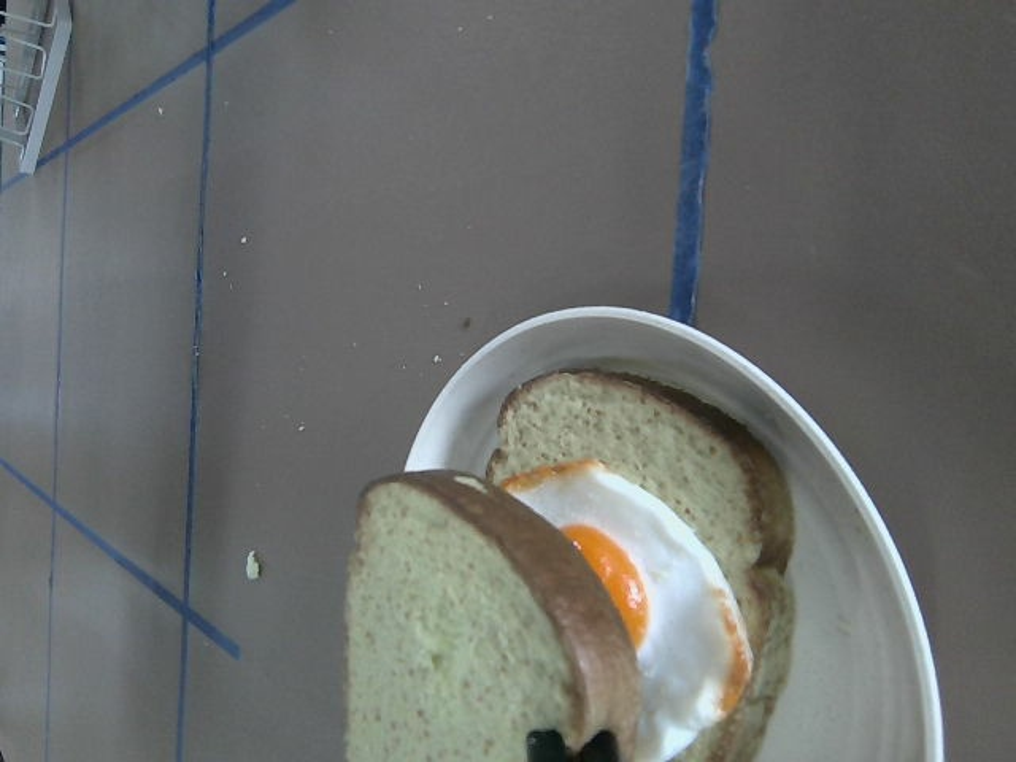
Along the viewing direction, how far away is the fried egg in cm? 18.5 centimeters
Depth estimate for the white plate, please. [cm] 18.6 centimeters
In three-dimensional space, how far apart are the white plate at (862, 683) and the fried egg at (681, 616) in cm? 4.9 centimeters
